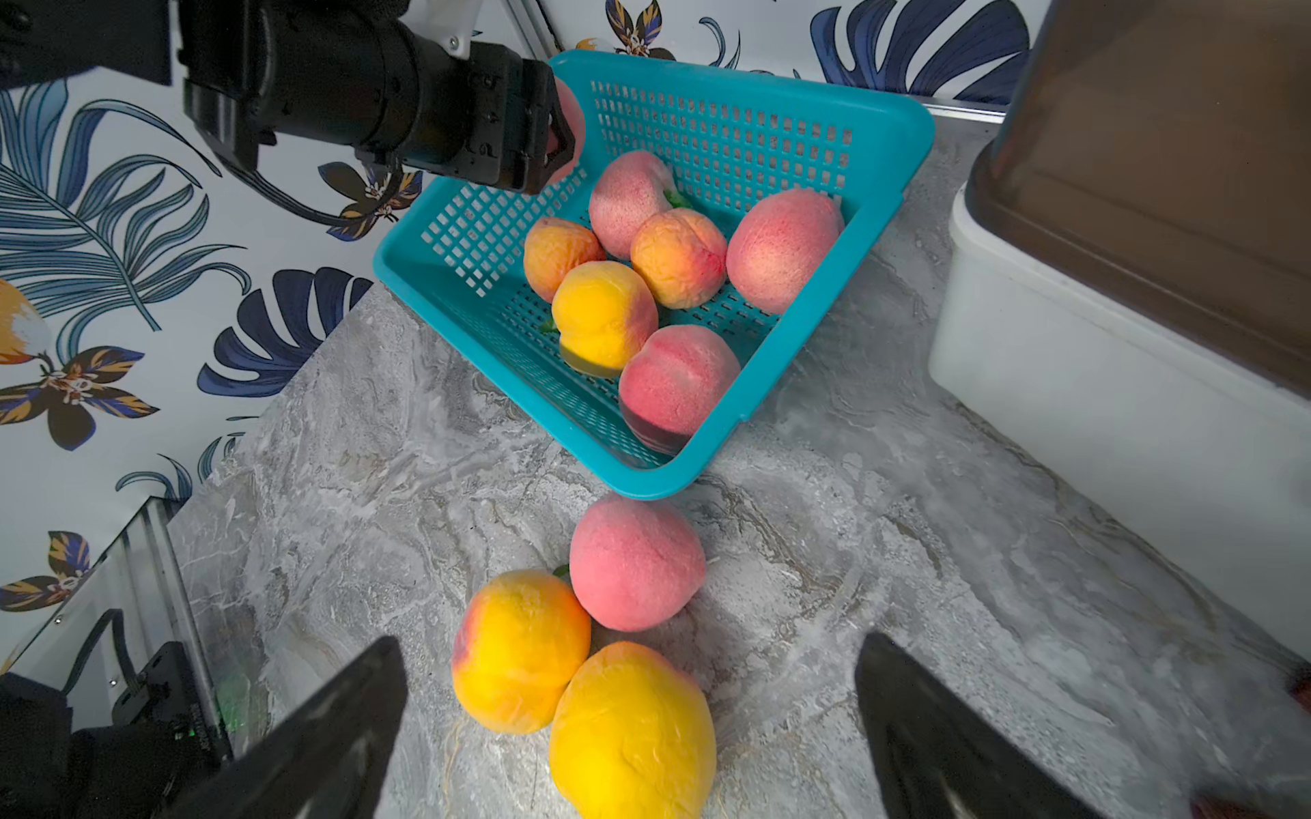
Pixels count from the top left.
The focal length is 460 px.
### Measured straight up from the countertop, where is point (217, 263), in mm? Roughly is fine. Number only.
105

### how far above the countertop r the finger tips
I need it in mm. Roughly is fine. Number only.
201

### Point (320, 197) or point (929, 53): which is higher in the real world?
point (320, 197)

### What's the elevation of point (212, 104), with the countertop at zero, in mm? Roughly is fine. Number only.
254

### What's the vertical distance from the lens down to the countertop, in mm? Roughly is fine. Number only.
303

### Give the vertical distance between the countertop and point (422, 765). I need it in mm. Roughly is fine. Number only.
0

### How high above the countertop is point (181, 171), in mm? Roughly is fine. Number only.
173

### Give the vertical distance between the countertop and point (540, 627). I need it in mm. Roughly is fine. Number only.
64

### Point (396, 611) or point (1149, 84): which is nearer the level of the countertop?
point (396, 611)

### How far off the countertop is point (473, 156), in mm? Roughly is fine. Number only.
163

